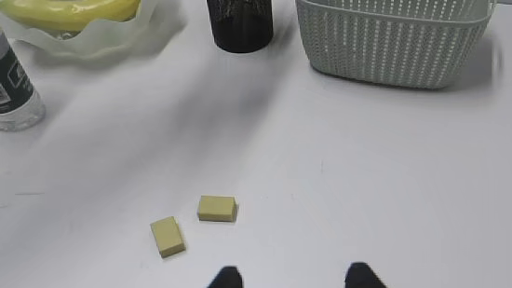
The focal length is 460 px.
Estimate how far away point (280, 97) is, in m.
0.502
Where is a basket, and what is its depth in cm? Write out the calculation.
Pixel: (416, 44)
Edges: (303, 44), (475, 44)
Size in the image = 475 - 303 = 172 px
True size ≈ 17.5 cm
Distance = focal length × true size / size in the image = 460 × 17.5 / 172 = 46.8 cm
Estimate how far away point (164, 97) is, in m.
0.508
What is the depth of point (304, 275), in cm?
36.8
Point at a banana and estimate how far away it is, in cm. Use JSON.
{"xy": [47, 14], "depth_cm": 54.3}
